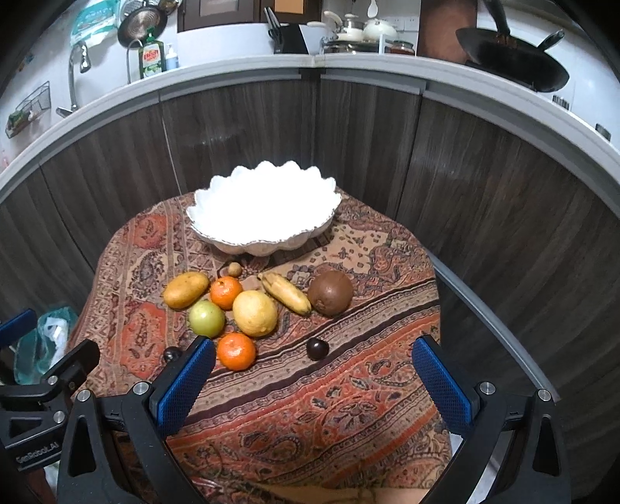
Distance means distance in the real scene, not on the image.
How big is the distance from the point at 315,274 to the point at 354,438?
245mm

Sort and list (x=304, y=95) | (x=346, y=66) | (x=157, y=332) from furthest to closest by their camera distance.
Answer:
(x=304, y=95) → (x=346, y=66) → (x=157, y=332)

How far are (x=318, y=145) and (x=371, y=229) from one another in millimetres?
405

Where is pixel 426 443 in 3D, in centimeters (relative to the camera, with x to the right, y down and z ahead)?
(12.0, 18.8, 18.2)

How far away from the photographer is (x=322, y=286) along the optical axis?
0.993 feet

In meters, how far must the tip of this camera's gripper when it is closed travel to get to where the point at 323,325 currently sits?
0.19

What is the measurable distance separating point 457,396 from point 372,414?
188 millimetres

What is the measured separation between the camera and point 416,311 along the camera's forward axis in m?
0.32

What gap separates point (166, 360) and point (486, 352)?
59.5 cm

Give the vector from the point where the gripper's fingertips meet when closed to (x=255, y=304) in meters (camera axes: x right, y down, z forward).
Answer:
(-0.069, 0.008, 0.144)

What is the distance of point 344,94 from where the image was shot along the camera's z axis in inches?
19.25

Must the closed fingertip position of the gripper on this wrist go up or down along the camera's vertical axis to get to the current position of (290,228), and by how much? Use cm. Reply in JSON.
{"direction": "up", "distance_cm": 10.9}

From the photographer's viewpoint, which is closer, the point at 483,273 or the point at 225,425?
the point at 225,425

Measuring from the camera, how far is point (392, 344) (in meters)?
0.29

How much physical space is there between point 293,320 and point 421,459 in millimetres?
241

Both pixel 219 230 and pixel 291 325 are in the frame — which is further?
pixel 219 230

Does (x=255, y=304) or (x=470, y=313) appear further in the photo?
(x=470, y=313)

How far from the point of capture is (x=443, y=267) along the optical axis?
464 millimetres

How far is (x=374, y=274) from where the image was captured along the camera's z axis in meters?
0.37

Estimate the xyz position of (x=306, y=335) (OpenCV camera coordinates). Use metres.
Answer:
(-0.009, 0.089, 0.300)

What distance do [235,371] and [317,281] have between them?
157 millimetres

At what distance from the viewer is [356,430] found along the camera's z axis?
20.5 cm

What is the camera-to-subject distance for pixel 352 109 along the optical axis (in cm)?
49.3

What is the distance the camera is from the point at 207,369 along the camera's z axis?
100mm

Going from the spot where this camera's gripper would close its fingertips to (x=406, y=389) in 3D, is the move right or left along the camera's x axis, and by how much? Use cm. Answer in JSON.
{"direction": "right", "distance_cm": 10.5}

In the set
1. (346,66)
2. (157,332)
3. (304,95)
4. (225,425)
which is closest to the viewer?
(225,425)

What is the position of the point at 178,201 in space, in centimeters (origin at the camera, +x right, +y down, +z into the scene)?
(-34.7, -16.6, 52.8)
